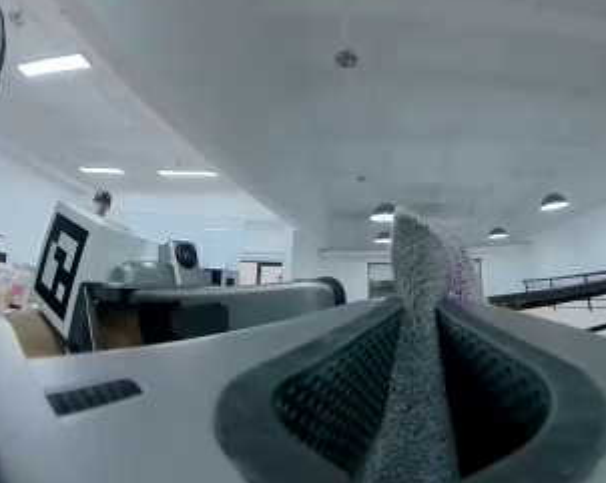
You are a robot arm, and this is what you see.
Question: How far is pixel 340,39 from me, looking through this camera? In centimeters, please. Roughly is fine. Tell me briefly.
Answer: In camera coordinates, pixel 340,39 has a depth of 287 centimeters.

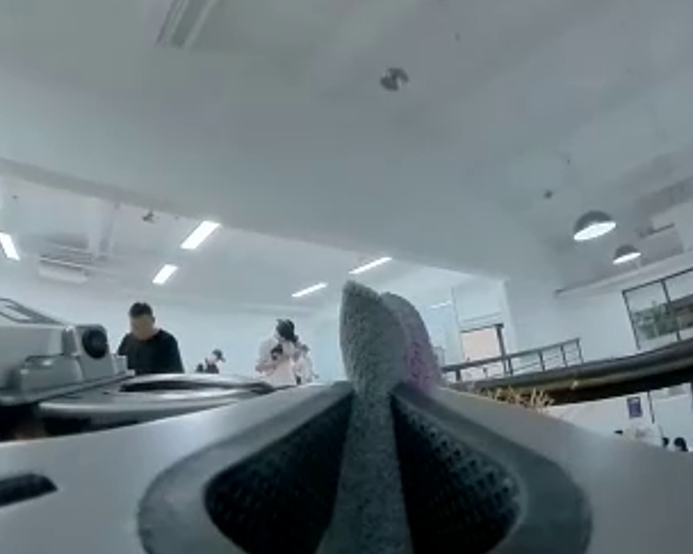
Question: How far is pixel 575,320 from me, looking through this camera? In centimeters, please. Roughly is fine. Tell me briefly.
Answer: In camera coordinates, pixel 575,320 has a depth of 654 centimeters.

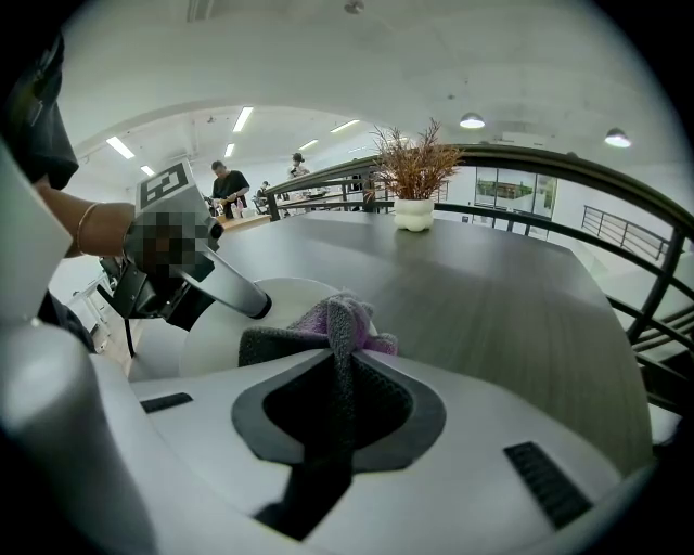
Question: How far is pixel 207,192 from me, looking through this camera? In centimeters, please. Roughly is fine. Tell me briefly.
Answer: In camera coordinates, pixel 207,192 has a depth of 467 centimeters.

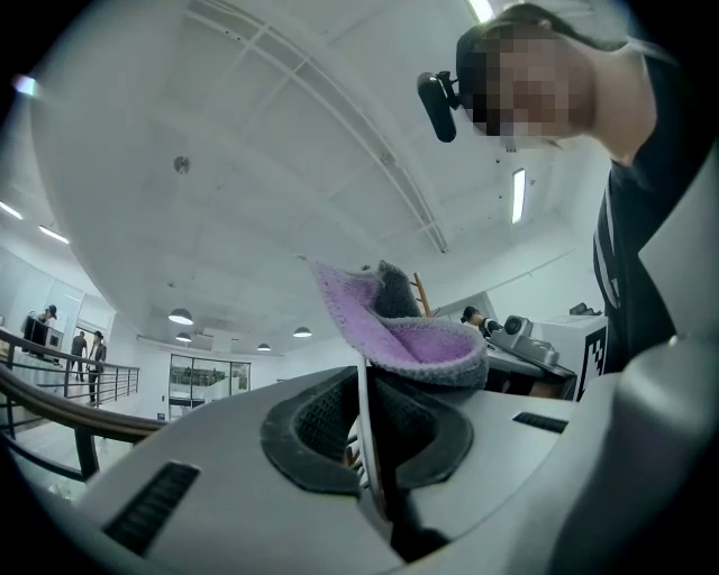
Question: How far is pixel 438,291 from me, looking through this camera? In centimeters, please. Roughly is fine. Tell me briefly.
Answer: In camera coordinates, pixel 438,291 has a depth of 377 centimeters.

